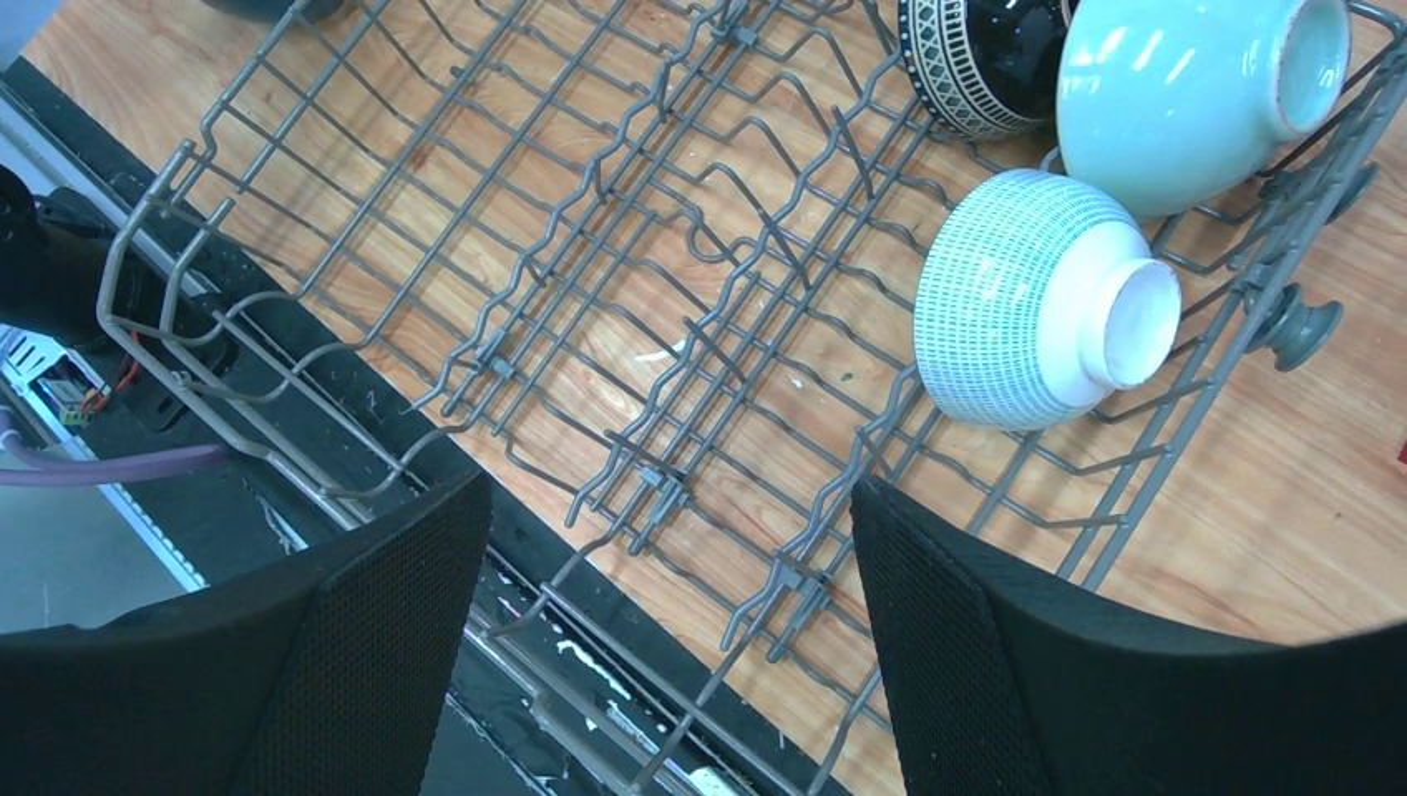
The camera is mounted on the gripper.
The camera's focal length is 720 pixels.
| the pale mint bowl at (1198,78) ↔ the dark-patterned bowl at (979,45) distance | 3 inches |
| the blue-and-white patterned bowl at (1047,305) aperture needed | 4 inches |
| the blue-and-white patterned bowl at (1047,305)/the dark-patterned bowl at (979,45) farther from lens | The dark-patterned bowl |
| the pale mint bowl at (1198,78) camera range | 10 inches |
